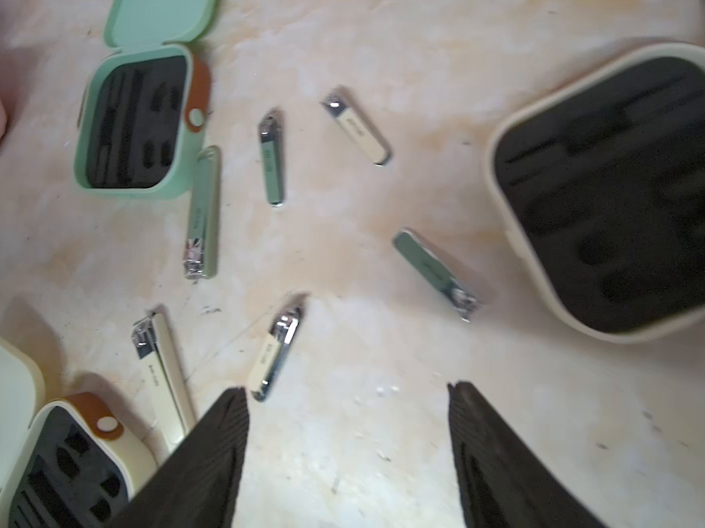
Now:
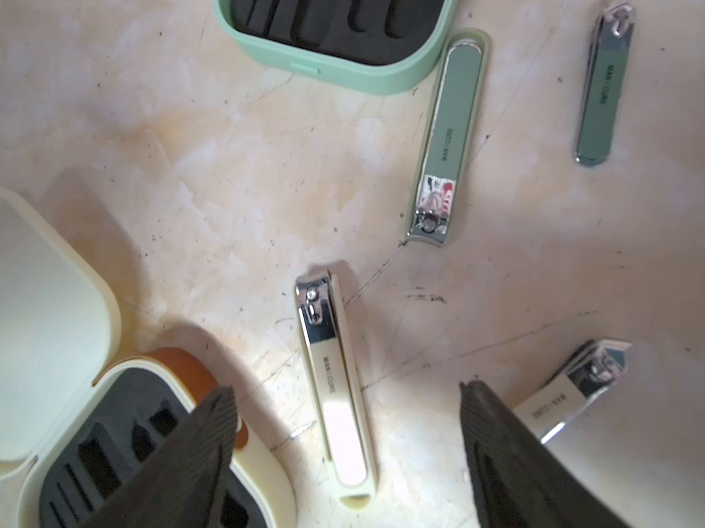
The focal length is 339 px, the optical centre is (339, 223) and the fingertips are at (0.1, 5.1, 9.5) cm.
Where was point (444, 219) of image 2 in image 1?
[198, 262]
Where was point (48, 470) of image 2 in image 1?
[12, 498]
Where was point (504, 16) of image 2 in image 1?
[226, 134]
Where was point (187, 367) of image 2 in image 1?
[84, 400]
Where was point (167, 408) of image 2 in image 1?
[77, 432]
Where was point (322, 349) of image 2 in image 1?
[147, 361]
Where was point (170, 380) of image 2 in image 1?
[71, 409]
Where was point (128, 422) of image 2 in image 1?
[53, 447]
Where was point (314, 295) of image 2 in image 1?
[139, 329]
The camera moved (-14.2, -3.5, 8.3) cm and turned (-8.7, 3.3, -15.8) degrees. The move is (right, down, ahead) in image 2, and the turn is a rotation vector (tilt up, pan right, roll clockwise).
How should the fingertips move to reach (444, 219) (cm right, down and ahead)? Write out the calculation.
In image 1: (198, 262)
Lens distortion: small
Without the rotation = (198, 262) rotated by (8.7, -3.3, 15.8) degrees = (176, 168)
Shift in x = 176 − 444 = -268 px
Pixels from centre = 176 − 339 = -163 px
Depth = (focal length × move right − pixels from centre × move ahead) / shift = (339 × (-14.2) − (-163) × 8.3) / (-268) = (-4813.8 − (-1352.9)) / (-268) = -3460.9 / (-268) = 12.9 cm
Right of the camera = (x − centre x) × depth / focal length = (444 − 339) × 12.9 / 339 = 4.0 cm
Down from the camera = (y − centre y) × depth / focal length = (219 − 223) × 12.9 / 339 = -0.2 cm
From the fingertips = (right, down, depth) − fingertips = (4.0, -0.2, 12.9) − (0.1, 5.1, 9.5) = (3.9, -5.3, 3.4) cm
Is that point where the fingertips would close? no
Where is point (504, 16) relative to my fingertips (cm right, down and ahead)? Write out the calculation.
In image 1: (226, 134)
Lens distortion: small
Without the rotation = (226, 134) rotated by (8.7, -3.3, 15.8) degrees = (235, 41)
Shift in x = 235 − 504 = -269 px
Pixels from centre = 235 − 339 = -104 px
Depth = (focal length × move right − pixels from centre × move ahead) / shift = (339 × (-14.2) − (-104) × 8.3) / (-269) = (-4813.8 − (-863.2)) / (-269) = -3950.6 / (-269) = 14.7 cm
Right of the camera ≈ 7.2 cm
Down from the camera ≈ -8.4 cm
From the fingertips = (right, down, depth) − fingertips = (7.2, -8.4, 14.7) − (0.1, 5.1, 9.5) = (7.1, -13.5, 5.2) cm
Is that point where the fingertips would close? no
